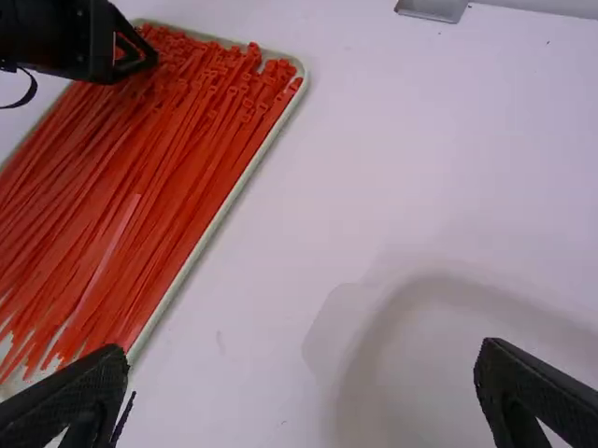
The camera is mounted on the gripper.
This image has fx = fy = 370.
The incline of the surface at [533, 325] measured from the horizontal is 3°.
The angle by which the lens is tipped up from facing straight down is 25°.
